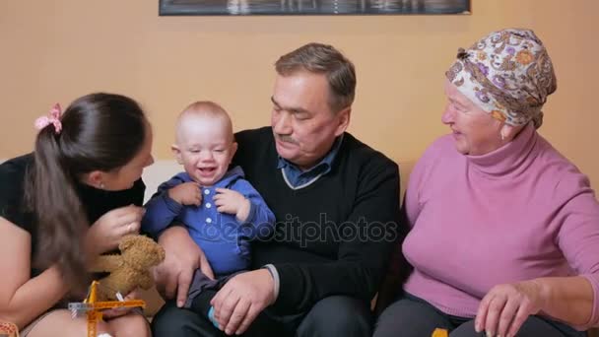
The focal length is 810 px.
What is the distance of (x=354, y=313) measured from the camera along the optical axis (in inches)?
75.5

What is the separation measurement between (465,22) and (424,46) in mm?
163

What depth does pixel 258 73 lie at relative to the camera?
9.25 ft

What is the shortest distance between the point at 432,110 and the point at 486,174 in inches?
32.8

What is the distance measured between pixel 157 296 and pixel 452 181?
97 cm

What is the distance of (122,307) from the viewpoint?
189 centimetres

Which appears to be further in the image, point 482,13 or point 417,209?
point 482,13

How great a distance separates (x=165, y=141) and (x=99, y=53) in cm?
38

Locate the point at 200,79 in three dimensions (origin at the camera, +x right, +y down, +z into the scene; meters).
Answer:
(-0.35, -0.31, 2.82)

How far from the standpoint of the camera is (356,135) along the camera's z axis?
2.83 meters

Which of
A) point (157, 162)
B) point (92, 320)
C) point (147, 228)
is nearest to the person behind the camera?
point (92, 320)

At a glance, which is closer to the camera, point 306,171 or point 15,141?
point 306,171

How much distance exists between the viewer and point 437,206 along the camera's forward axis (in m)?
2.05

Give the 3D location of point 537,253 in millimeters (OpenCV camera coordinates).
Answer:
(559, 200, 1896)

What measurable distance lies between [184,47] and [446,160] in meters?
1.11

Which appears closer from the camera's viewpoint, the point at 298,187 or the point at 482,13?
the point at 298,187

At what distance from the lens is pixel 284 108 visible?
6.84 ft

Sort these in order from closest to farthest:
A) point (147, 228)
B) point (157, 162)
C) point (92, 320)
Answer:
point (92, 320), point (147, 228), point (157, 162)

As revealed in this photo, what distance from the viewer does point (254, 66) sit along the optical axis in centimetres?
281

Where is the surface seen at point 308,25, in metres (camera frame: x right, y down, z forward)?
(0.03, -0.49, 2.77)

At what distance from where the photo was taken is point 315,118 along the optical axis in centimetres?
208

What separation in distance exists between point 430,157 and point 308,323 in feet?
1.87

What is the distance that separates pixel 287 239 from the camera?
214 centimetres
